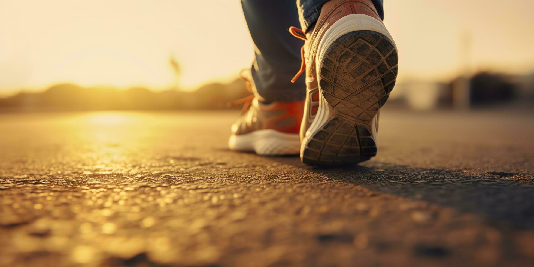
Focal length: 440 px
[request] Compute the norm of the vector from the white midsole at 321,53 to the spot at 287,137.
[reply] 27.8 centimeters
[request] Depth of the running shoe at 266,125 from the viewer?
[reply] 86.2 centimeters
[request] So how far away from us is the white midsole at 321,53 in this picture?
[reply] 57.7 centimeters
